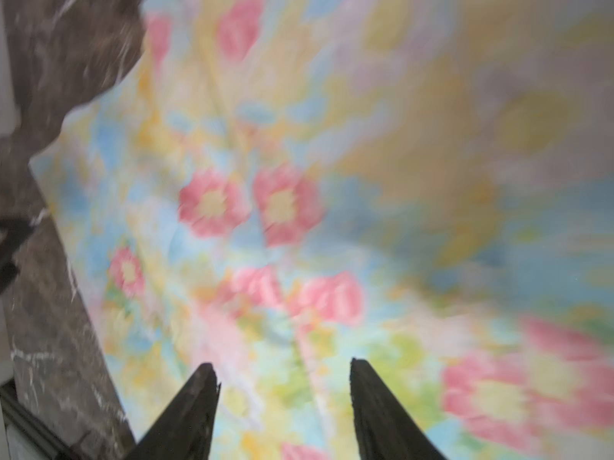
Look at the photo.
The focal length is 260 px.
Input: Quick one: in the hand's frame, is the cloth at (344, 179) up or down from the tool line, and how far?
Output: up 4.8 centimeters
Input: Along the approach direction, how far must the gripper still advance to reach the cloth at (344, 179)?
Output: 7.4 centimeters
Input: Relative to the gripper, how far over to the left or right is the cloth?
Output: right 3.3 centimeters
